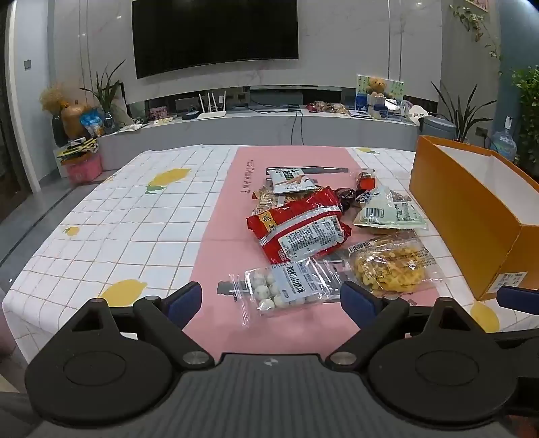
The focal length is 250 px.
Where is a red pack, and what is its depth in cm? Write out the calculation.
Pixel: (302, 228)
Endpoints: (260, 245), (341, 214)
Apparent span = sqrt((341 - 260)**2 + (245 - 214)**2) = 87 px
True span ~ 11.2 cm
Distance from the camera = focal length * true span / apparent span = 250 * 11.2 / 87 = 32.2 cm
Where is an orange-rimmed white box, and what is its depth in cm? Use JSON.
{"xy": [480, 201], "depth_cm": 23.0}
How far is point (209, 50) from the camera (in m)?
1.343
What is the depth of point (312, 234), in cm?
29.5
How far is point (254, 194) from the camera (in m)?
0.404
